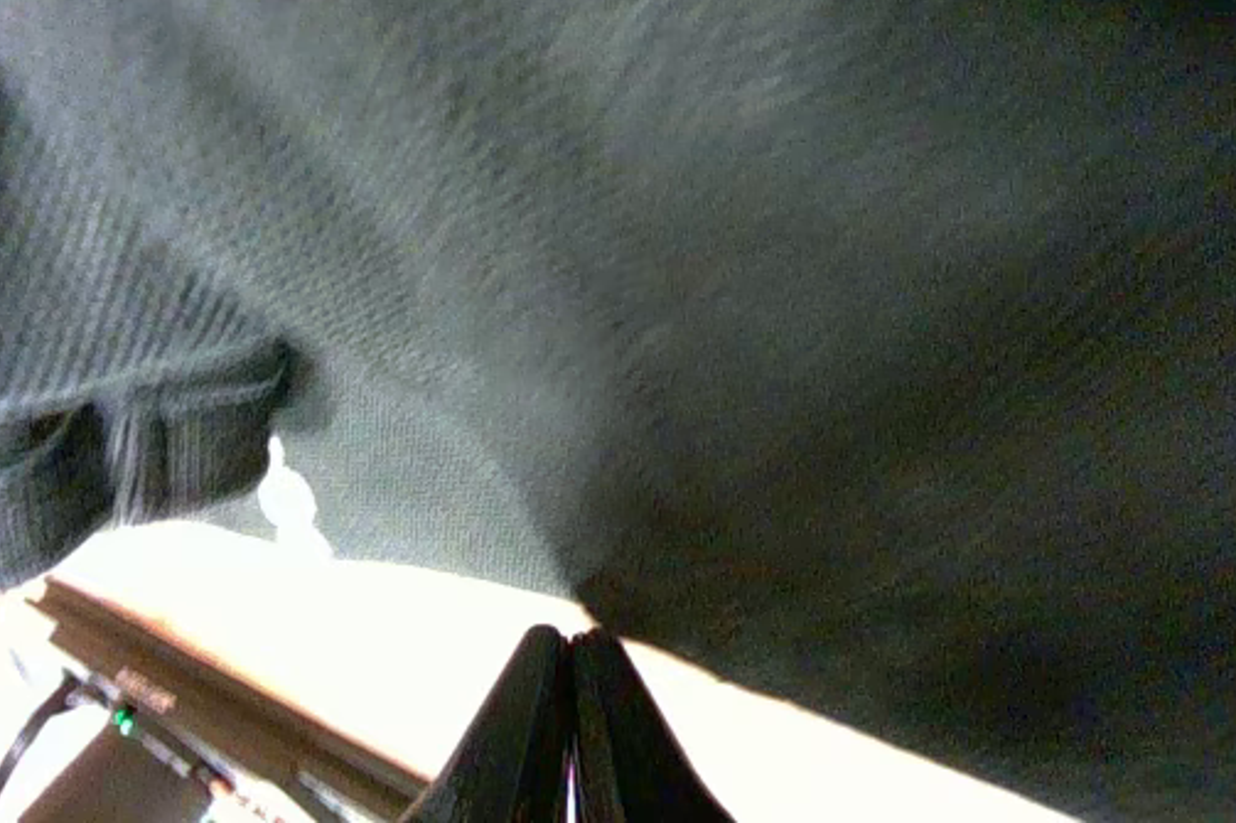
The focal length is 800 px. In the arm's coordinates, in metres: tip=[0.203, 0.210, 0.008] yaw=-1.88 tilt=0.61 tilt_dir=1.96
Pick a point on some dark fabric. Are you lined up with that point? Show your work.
Dark fabric: pixel (790, 259)
Where the gripper would land if lowered vertically: (609, 594)
Gap right in the picture: about 0.010 m
Gap up in the picture: about 0.053 m
Picture right, in the arm's axes = (cos(yaw), sin(yaw)) = (cos(-1.88), sin(-1.88)) = (-0.304, -0.953)
Picture up, in the arm's axes = (-sin(yaw), cos(yaw)) = (0.953, -0.304)
Move = gap right * picture right + gap up * picture up = 0.010 * (-0.304, -0.953) + 0.053 * (0.953, -0.304) = (0.047, -0.026) m
Target = tip + move = (0.203, 0.210) + (0.047, -0.026) = (0.250, 0.184) m
Length of the move = sqrt(0.047^2 + (-0.026)^2) = 0.054 m
Lined up (within 0.02 m)? 0.054 >= 0.02, so no
